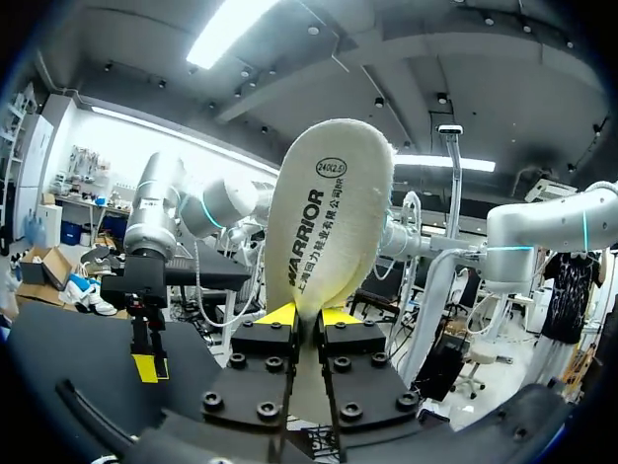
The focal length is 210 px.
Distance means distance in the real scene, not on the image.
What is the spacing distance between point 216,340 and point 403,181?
17.089ft

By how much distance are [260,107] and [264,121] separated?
61.2cm

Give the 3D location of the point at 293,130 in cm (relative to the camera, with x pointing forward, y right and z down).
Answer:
(457.2, -36.9, -241.7)

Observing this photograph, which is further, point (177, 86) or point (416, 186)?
point (416, 186)

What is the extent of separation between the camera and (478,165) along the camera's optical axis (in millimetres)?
2074

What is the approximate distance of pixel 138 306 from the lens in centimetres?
18.1

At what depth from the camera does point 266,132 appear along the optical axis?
4.80m

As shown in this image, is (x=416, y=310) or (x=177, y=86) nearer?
(x=416, y=310)

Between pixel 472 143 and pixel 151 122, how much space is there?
20.752 feet

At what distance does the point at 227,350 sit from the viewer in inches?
56.71

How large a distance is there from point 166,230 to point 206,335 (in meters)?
1.70

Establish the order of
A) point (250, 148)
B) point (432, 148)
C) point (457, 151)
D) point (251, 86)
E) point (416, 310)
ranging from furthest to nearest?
point (250, 148) > point (432, 148) > point (251, 86) > point (416, 310) > point (457, 151)

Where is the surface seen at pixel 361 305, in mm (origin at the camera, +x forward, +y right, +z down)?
(3534, 952, 1334)

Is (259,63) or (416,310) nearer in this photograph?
(416,310)

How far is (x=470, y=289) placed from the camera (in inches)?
28.05

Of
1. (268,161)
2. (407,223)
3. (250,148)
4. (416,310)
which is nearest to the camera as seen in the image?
(407,223)

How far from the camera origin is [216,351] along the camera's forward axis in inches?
55.54

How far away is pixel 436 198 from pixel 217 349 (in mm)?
5697

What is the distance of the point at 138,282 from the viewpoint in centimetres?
20.4

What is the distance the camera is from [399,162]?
2948 mm

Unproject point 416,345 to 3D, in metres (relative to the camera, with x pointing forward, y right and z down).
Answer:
(0.719, 0.461, 0.491)

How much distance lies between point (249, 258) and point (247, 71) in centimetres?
285.5

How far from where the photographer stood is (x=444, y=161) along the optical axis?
2419 mm
